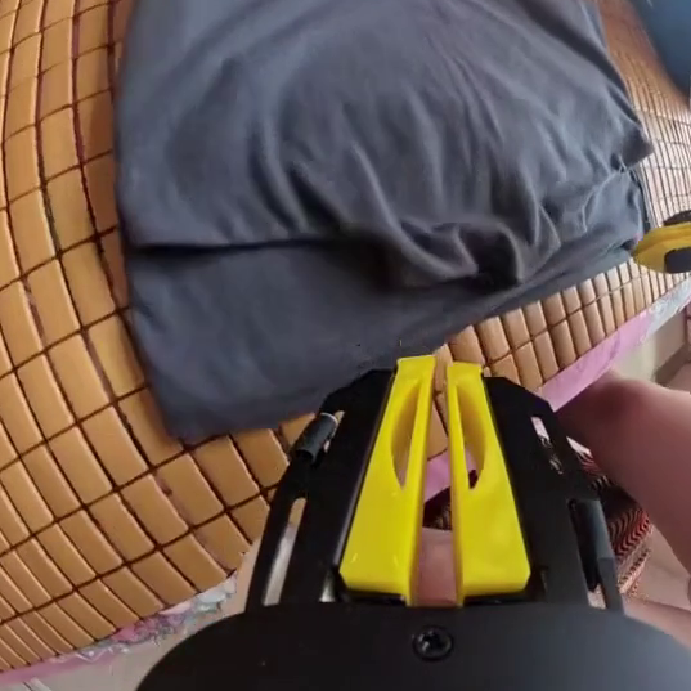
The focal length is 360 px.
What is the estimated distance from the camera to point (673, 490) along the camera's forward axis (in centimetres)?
29.7

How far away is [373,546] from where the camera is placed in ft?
0.213

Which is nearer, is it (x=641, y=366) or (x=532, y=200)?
(x=532, y=200)

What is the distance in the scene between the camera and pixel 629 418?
0.394 m

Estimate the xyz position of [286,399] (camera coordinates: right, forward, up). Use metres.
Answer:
(-0.035, 0.211, -0.031)

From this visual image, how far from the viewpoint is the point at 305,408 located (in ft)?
0.709

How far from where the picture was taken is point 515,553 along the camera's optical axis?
56 millimetres

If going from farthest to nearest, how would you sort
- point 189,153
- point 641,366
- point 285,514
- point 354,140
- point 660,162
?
point 641,366
point 660,162
point 354,140
point 189,153
point 285,514

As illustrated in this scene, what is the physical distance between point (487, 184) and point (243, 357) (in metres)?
0.197

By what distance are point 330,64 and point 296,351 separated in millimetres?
176

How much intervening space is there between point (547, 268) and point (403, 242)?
0.418ft

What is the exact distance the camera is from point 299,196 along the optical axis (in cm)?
20.3

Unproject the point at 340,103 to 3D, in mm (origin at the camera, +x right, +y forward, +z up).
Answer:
(-12, 199, 147)

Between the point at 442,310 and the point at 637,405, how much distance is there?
15.46 inches

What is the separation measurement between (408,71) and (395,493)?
251 mm

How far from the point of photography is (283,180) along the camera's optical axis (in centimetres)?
19.7

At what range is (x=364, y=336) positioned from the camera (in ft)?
0.711

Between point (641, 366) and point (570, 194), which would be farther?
point (641, 366)

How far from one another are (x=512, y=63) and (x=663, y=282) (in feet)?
1.079

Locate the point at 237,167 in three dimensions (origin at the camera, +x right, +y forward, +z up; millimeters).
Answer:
(-62, 182, 92)

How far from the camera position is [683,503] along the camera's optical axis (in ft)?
0.906

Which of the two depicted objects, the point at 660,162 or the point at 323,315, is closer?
the point at 323,315

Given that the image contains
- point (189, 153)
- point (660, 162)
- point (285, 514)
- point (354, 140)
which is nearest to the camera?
point (285, 514)
